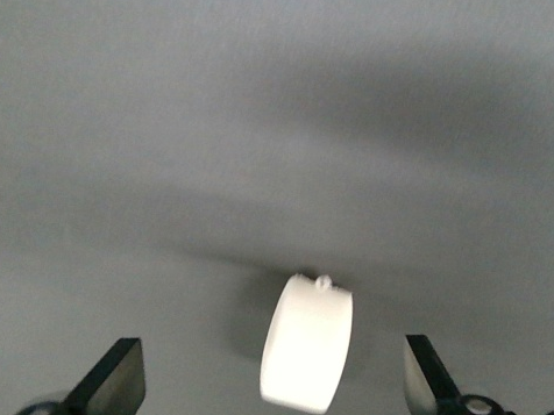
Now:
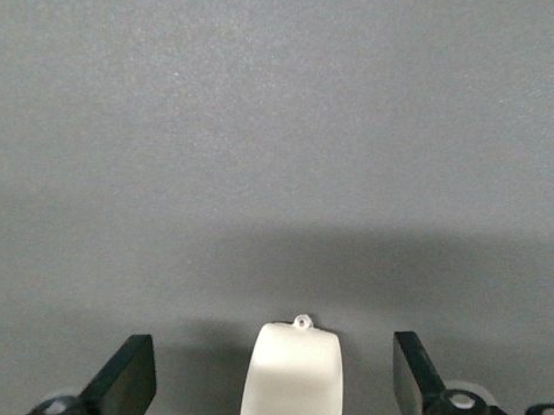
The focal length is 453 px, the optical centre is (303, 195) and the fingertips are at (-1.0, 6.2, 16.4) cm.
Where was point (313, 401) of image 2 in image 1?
[324, 374]
